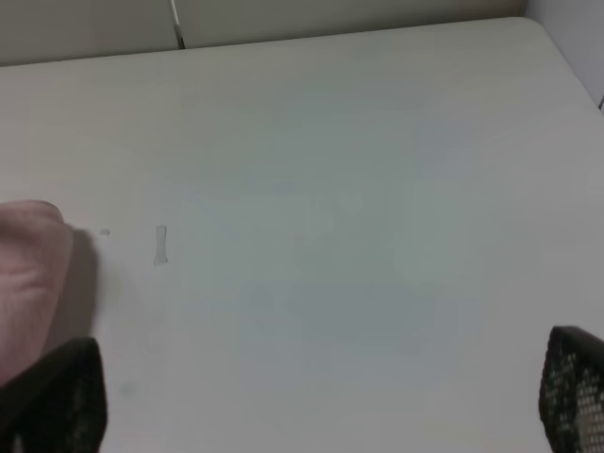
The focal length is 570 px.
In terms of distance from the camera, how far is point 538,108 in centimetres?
57.2

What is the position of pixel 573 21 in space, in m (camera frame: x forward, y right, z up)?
(0.608, 0.281, 0.216)

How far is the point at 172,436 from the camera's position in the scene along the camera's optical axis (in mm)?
370

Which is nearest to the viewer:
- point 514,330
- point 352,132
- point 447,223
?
point 514,330

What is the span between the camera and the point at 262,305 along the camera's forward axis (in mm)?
431

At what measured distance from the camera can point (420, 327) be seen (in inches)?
16.32

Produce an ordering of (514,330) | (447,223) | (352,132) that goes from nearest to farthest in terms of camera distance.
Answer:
(514,330), (447,223), (352,132)

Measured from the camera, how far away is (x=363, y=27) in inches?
26.63

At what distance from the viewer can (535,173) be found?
513 millimetres

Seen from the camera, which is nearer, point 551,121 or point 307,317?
point 307,317

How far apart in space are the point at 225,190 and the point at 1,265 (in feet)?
0.60

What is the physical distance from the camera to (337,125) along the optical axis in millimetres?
563

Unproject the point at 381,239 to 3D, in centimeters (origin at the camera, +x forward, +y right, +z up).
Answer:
(46.9, 6.3, -1.0)

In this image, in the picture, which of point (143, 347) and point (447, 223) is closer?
point (143, 347)

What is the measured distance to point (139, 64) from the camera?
0.64 metres

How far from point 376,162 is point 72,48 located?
37.1cm

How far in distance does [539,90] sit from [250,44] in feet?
1.03

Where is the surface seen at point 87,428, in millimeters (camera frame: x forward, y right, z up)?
(102, -38, -35)

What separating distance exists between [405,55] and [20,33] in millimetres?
417

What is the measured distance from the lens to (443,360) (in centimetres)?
39.7

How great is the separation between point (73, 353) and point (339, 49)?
0.60 meters

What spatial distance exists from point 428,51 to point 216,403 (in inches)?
17.72
